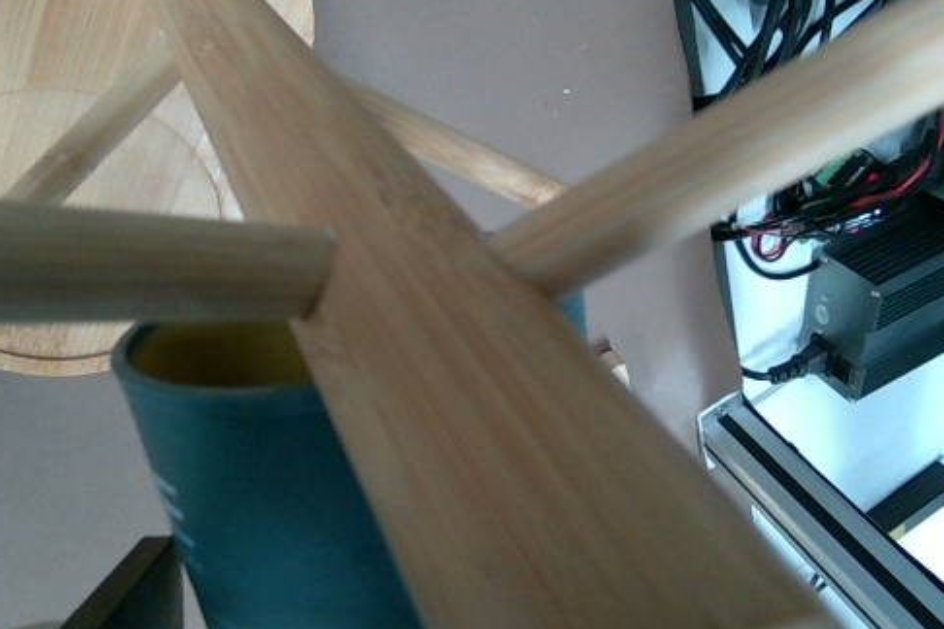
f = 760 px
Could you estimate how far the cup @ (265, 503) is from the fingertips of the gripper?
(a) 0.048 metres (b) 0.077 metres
(b) 0.077 metres
